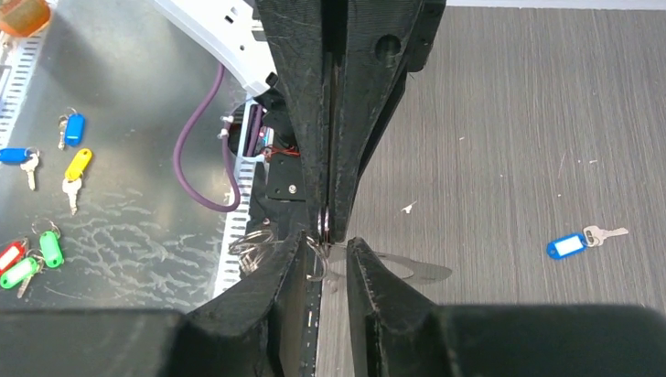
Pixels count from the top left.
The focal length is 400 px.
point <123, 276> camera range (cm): 48.5
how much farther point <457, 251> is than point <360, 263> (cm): 36.2
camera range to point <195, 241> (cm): 49.5
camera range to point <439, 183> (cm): 50.3
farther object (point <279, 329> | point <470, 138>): point <470, 138>
